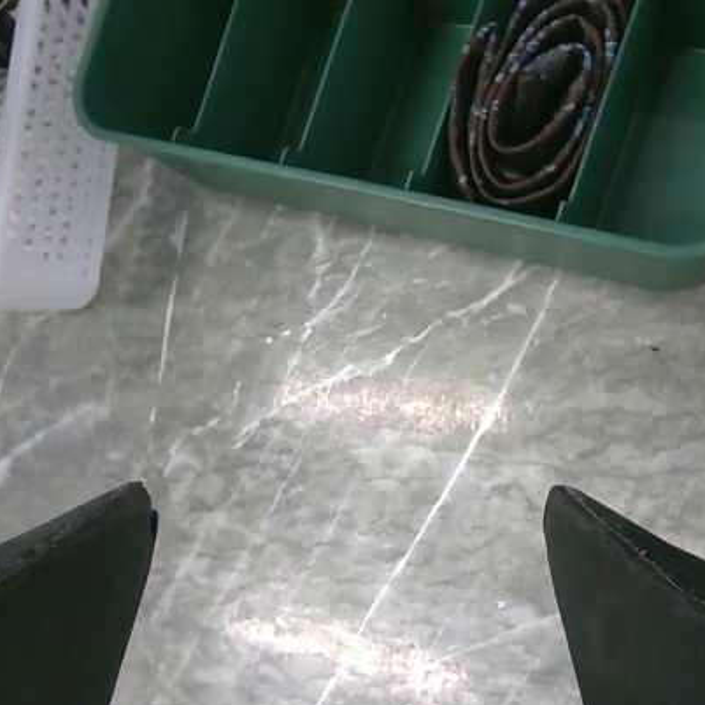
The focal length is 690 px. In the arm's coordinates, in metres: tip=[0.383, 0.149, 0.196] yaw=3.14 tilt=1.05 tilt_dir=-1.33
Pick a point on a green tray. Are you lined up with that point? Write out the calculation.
Green tray: pixel (344, 95)
Where the gripper would land if lowered vertically: (519, 503)
Gap right in the picture ≈ -0.062 m
Gap up in the picture ≈ 0.184 m
Picture right, in the arm's axes = (cos(yaw), sin(yaw)) = (cos(3.14), sin(3.14)) = (-1.000, 0.002)
Picture up, in the arm's axes = (-sin(yaw), cos(yaw)) = (-0.002, -1.000)
Move = gap right × picture right + gap up × picture up = -0.062 × (-1.000, 0.002) + 0.184 × (-0.002, -1.000) = (0.062, -0.184) m
Target = tip + move = (0.383, 0.149) + (0.062, -0.184) = (0.445, -0.035) m
Distance to move = √(0.062² + (-0.184)²) = 0.194 m
Lined up (within 0.02 m)? 0.194 ≥ 0.02, so no
